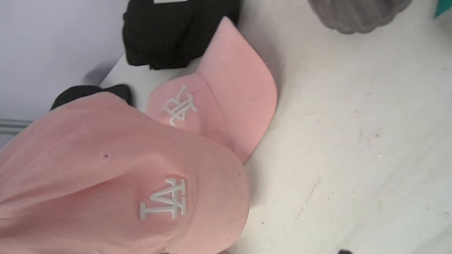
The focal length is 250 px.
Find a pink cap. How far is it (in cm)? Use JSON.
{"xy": [219, 102], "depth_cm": 32.6}
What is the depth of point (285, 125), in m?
0.31
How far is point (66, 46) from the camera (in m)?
0.56
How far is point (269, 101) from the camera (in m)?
0.31
